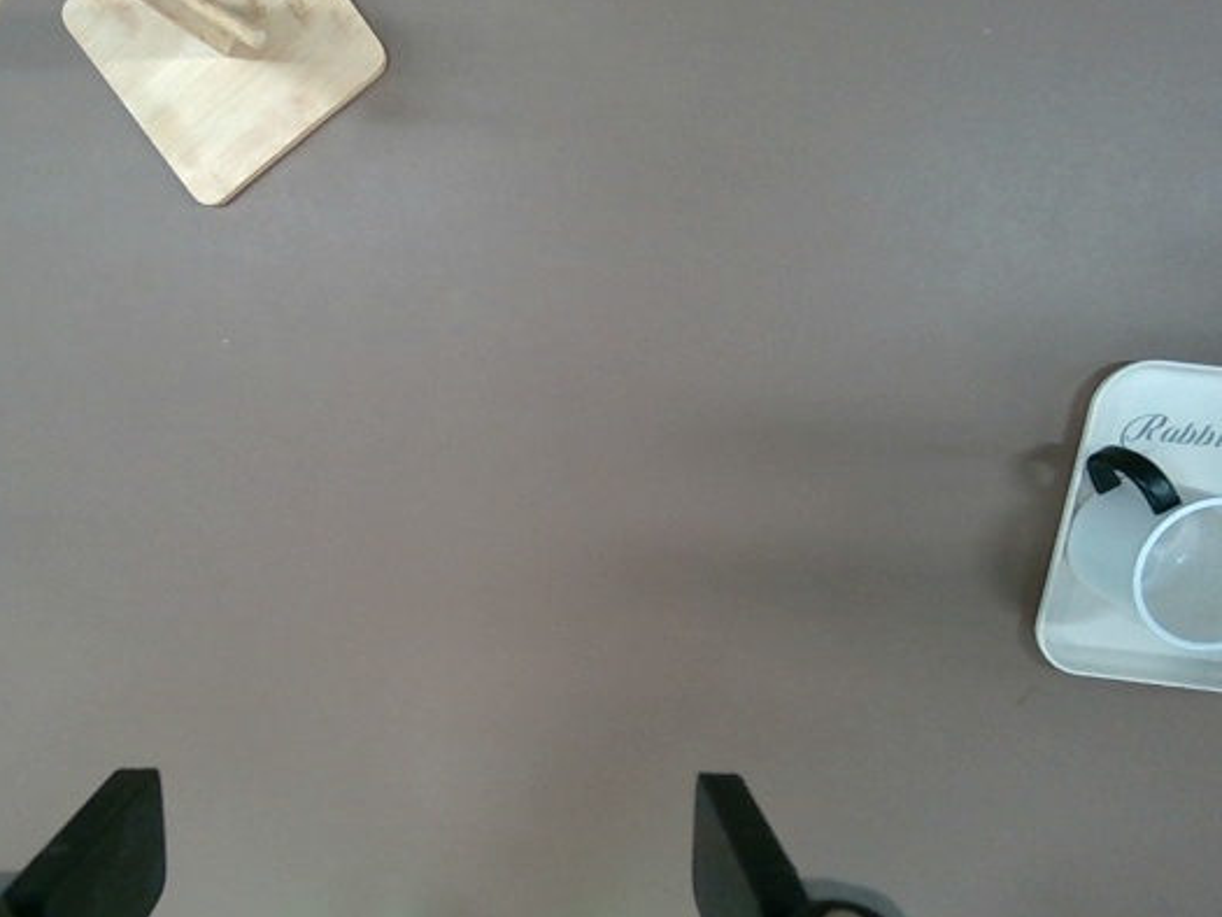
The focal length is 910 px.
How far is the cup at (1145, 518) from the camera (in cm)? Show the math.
Real span ≈ 10.0 cm
Opposite edges: (1145, 457), (1145, 622)
Span in pixels = 622 − 457 = 165 px
Depth = focal length × real span ÷ span in pixels = 910 × 10.0 ÷ 165 = 55.2 cm
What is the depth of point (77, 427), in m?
0.659
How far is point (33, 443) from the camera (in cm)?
66.4
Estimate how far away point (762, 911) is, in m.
0.114
